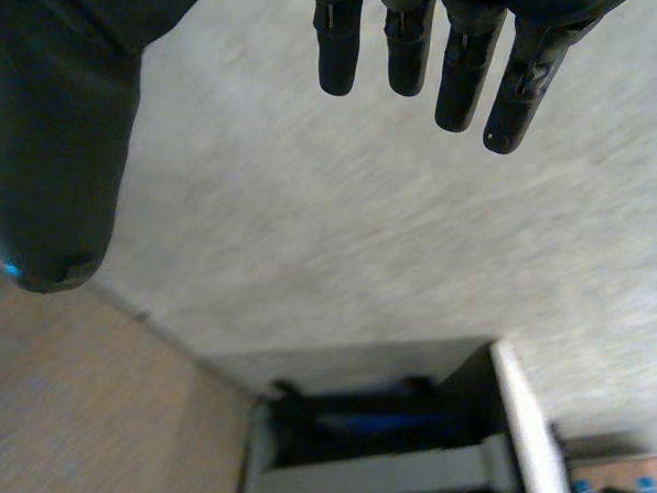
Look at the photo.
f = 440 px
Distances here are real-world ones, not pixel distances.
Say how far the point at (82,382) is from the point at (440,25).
About 988 millimeters
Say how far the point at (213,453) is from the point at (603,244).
About 1128 millimeters
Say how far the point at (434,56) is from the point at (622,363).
About 1023 millimeters
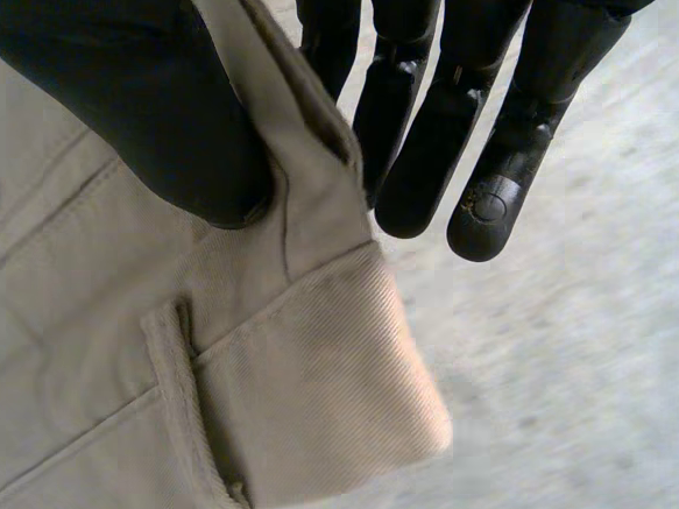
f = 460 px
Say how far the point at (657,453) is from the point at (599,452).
About 62 millimeters
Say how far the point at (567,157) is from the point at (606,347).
About 248 millimeters
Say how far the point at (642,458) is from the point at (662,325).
About 151 millimeters
